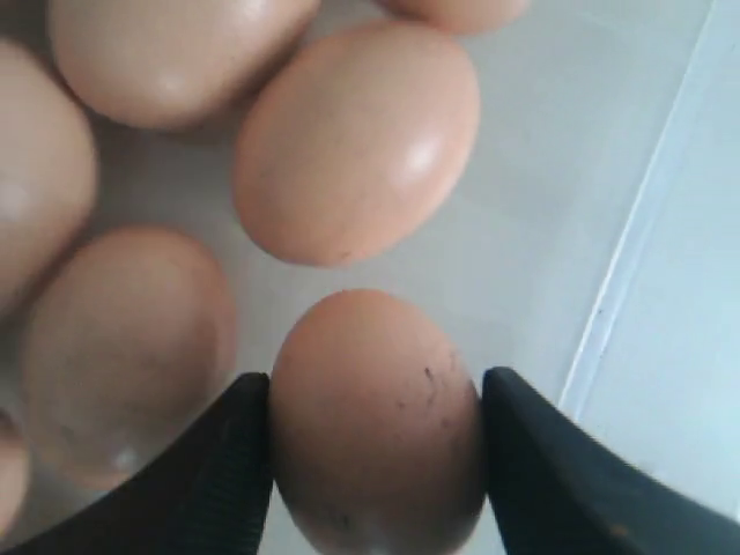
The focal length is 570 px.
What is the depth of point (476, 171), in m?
0.166
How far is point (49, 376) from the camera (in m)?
0.114
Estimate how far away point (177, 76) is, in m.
0.113
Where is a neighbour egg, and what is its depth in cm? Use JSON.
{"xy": [356, 146], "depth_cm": 11.2}
